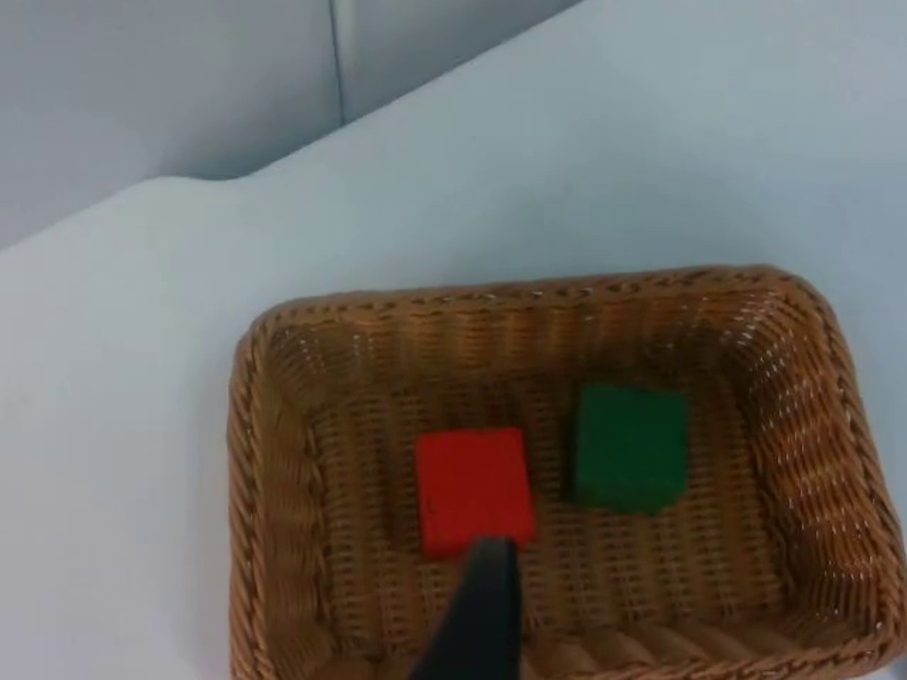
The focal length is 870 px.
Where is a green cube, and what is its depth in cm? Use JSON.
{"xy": [631, 445], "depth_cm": 39.9}
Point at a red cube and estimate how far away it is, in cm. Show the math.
Pixel: (475, 488)
Endpoints: (418, 496), (530, 487)
Size in pixels = sqrt((530 - 418)^2 + (496 - 487)^2) = 112 px
Real size ≈ 5.0 cm
Depth = focal length * real size / size in pixels = 870 * 5.0 / 112 = 38.8 cm
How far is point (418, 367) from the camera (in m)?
0.450
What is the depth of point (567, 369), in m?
0.463
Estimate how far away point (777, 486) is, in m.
0.443
